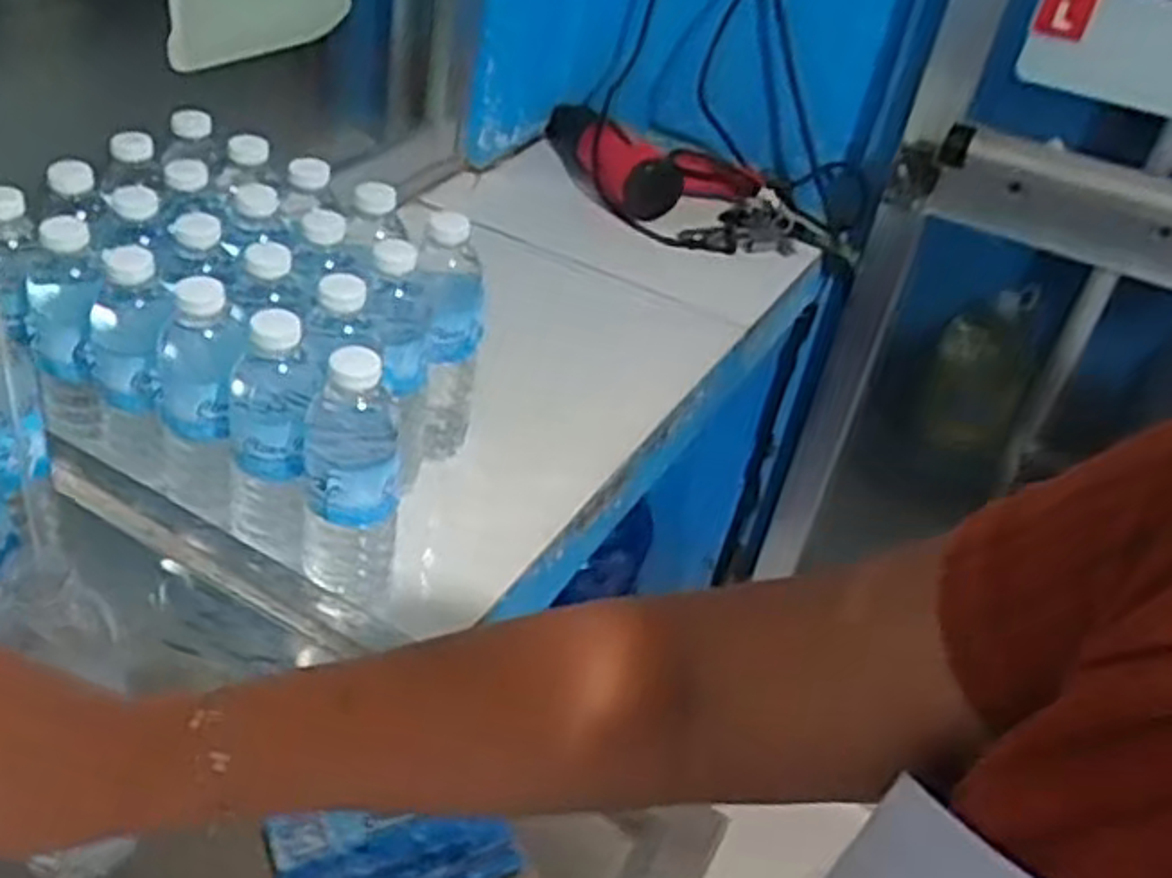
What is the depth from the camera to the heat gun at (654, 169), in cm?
133.1
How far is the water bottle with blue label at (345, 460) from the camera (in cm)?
68.9
